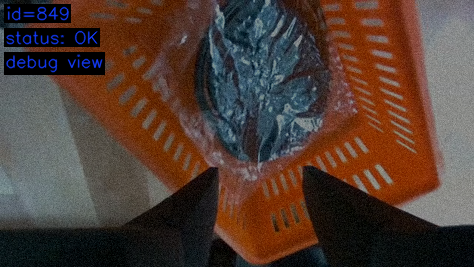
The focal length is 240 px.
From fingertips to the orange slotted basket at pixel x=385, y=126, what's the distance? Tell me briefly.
My estimate: 75 millimetres.
